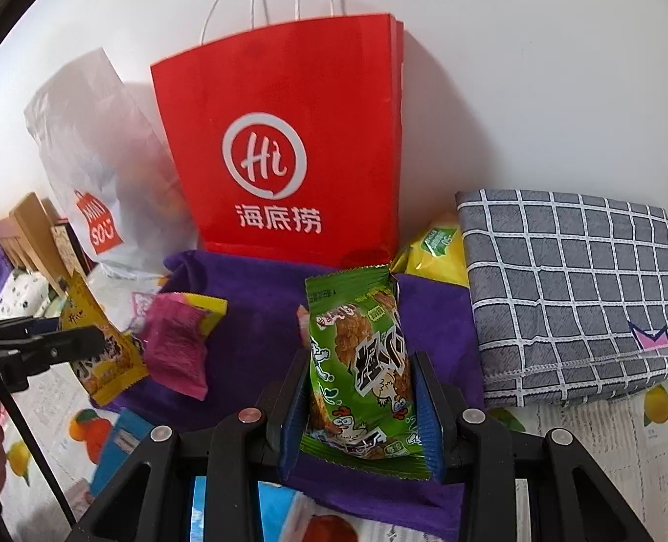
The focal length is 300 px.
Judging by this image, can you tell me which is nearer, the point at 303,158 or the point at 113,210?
the point at 303,158

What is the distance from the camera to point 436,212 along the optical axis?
1.155 ft

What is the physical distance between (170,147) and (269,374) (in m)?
0.246

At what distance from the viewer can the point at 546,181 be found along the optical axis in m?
0.283

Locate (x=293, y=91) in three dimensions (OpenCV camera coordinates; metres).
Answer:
(-0.034, -0.138, 0.201)

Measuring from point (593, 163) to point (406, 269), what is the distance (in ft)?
0.902

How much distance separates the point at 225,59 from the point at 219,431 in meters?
0.255

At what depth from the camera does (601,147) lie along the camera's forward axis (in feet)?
0.747

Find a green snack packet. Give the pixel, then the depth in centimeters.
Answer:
[361, 375], 8.6 centimeters

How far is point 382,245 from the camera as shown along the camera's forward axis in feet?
0.934

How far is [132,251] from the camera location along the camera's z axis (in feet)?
1.086

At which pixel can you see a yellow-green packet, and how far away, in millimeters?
(437, 253), 293 millimeters

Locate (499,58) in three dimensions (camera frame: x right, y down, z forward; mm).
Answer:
(160, -220, 215)

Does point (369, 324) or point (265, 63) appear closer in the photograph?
point (369, 324)

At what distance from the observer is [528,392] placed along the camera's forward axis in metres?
0.186

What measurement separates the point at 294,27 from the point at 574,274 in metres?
0.345

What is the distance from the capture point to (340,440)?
91 mm

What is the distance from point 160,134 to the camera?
0.313m

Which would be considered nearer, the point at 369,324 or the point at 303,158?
the point at 369,324

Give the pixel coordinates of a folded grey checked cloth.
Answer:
(576, 287)
